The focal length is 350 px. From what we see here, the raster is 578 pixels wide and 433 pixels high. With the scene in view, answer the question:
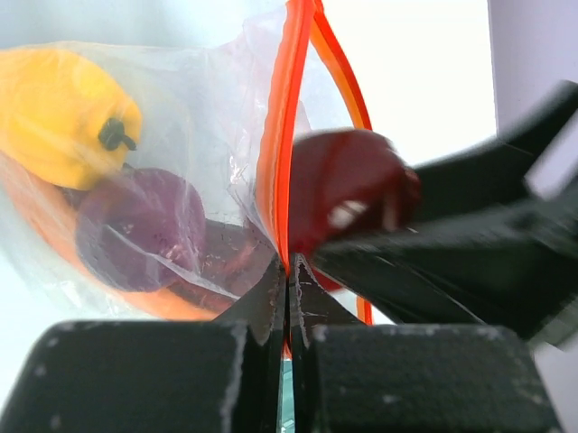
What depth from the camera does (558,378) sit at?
2.400ft

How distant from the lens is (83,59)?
10.57 inches

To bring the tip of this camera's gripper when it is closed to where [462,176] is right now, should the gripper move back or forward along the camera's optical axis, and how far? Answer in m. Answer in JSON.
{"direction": "forward", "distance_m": 0.036}

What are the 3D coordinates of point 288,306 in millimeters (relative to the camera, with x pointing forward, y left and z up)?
(97, 0, -25)

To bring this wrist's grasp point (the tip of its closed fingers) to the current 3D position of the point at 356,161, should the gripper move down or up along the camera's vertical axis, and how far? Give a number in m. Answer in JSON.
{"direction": "up", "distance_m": 0.042}

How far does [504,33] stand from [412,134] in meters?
0.29

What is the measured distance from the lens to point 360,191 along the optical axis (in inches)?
6.10

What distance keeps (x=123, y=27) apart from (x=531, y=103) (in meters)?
0.64

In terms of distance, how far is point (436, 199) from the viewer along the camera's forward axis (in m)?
0.19

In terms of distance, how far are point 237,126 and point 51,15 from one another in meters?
0.17

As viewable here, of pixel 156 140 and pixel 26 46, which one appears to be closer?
pixel 26 46

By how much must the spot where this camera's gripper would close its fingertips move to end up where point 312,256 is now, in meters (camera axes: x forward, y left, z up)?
(0.007, -0.012, -0.001)

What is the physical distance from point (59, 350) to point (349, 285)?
0.13 metres

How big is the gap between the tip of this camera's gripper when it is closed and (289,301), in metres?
0.05

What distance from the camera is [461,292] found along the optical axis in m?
0.13

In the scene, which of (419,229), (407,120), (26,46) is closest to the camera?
(419,229)

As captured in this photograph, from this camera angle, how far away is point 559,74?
56.5cm

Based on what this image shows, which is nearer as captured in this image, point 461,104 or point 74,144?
point 74,144

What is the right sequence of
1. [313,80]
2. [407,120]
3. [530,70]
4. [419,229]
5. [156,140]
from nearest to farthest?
[419,229] → [156,140] → [313,80] → [407,120] → [530,70]

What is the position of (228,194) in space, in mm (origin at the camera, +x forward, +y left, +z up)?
(342, 58, 19)

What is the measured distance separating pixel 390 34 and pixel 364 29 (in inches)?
1.91

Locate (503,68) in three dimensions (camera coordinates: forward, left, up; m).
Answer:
(0.615, -0.375, 0.255)

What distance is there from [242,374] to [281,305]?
0.191 ft

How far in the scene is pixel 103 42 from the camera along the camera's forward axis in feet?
0.92

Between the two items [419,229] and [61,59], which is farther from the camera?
[61,59]

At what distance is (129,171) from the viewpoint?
0.28 m

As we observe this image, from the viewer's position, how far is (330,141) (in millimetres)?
167
